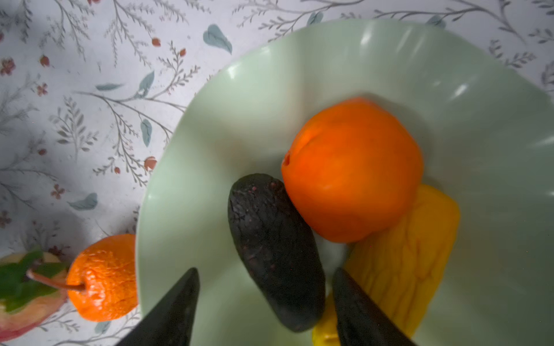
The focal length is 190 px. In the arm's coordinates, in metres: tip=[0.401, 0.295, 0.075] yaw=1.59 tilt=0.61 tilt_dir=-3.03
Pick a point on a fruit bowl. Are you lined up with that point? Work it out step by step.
Fruit bowl: at (476, 116)
Spot straight below the gripper: (266, 271)
Gap right in the picture ≈ 0.114 m
Gap up in the picture ≈ 0.077 m
Picture right, in the arm's axes = (cos(yaw), sin(yaw)) = (cos(1.59), sin(1.59)) = (-0.019, 1.000)
Picture up, in the arm's axes = (-sin(yaw), cos(yaw)) = (-1.000, -0.019)
Move = gap right · picture right + gap up · picture up = 0.114 · (-0.019, 1.000) + 0.077 · (-1.000, -0.019) = (-0.079, 0.113) m
Target = tip + move = (0.401, 0.295) + (-0.079, 0.113) = (0.322, 0.408) m
Distance to move = √((-0.079)² + 0.113²) = 0.138 m
Lined up (within 0.02 m)? 0.138 ≥ 0.02, so no
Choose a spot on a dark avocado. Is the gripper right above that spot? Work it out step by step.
Dark avocado: at (274, 240)
Spot straight below the gripper: (266, 271)
Gap right in the picture ≈ 0.005 m
Gap up in the picture ≈ 0.016 m
Picture right, in the arm's axes = (cos(yaw), sin(yaw)) = (cos(1.59), sin(1.59)) = (-0.019, 1.000)
Picture up, in the arm's axes = (-sin(yaw), cos(yaw)) = (-1.000, -0.019)
Move = gap right · picture right + gap up · picture up = 0.005 · (-0.019, 1.000) + 0.016 · (-1.000, -0.019) = (-0.016, 0.005) m
Target = tip + move = (0.401, 0.295) + (-0.016, 0.005) = (0.385, 0.300) m
Distance to move = √((-0.016)² + 0.005²) = 0.017 m
Lined up (within 0.02 m)? 0.017 < 0.02, so yes
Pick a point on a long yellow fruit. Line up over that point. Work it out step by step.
Long yellow fruit: at (395, 263)
Spot straight below the gripper: (266, 271)
Gap right in the picture ≈ 0.071 m
Gap up in the picture ≈ 0.003 m
Picture right, in the arm's axes = (cos(yaw), sin(yaw)) = (cos(1.59), sin(1.59)) = (-0.019, 1.000)
Picture up, in the arm's axes = (-sin(yaw), cos(yaw)) = (-1.000, -0.019)
Move = gap right · picture right + gap up · picture up = 0.071 · (-0.019, 1.000) + 0.003 · (-1.000, -0.019) = (-0.004, 0.071) m
Target = tip + move = (0.401, 0.295) + (-0.004, 0.071) = (0.397, 0.366) m
Distance to move = √((-0.004)² + 0.071²) = 0.071 m
Lined up to begin with (within 0.02 m)? 0.071 ≥ 0.02, so no
